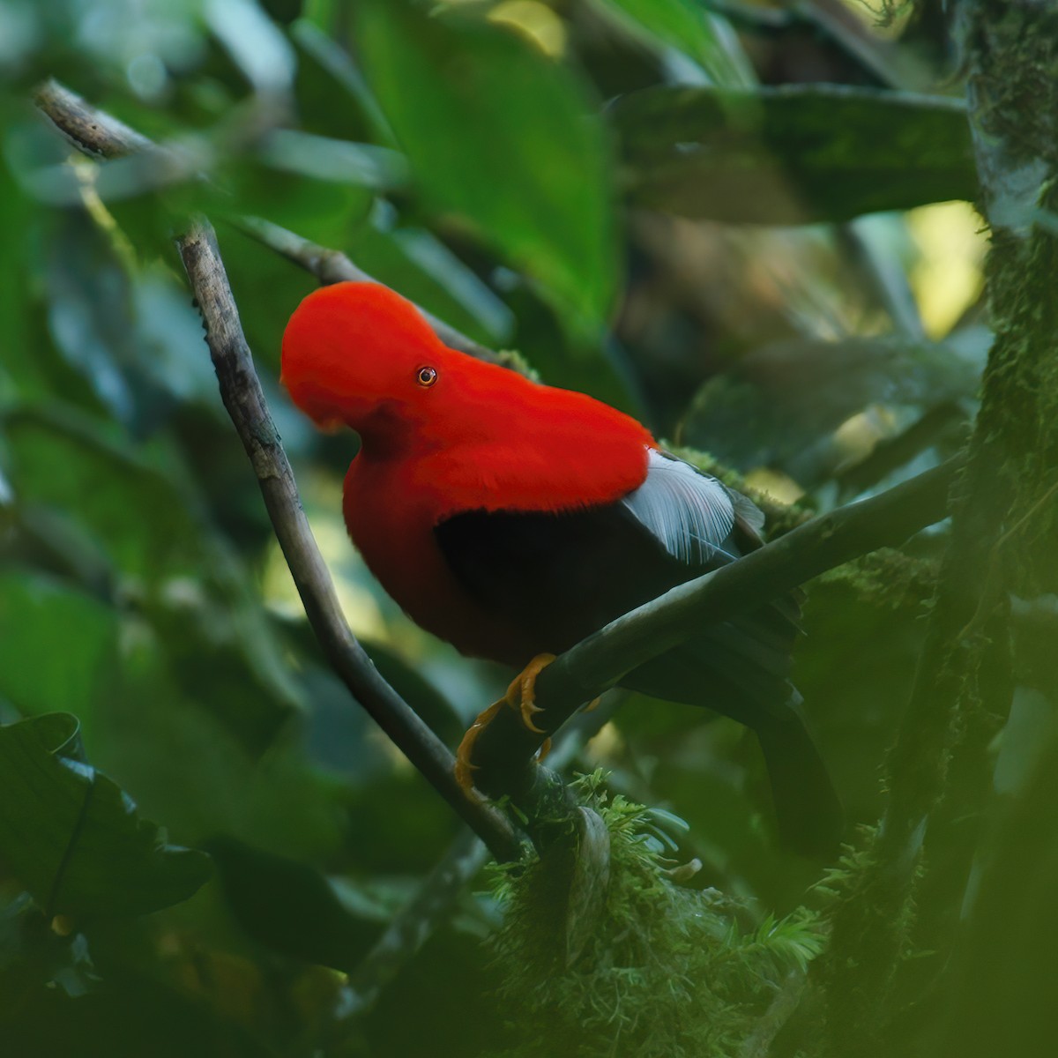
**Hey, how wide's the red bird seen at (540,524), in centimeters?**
11.1 centimeters

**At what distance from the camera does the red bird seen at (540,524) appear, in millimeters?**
The red bird seen at (540,524) sits about 689 millimeters away.

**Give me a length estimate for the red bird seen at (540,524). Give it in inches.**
11.2 inches or so.

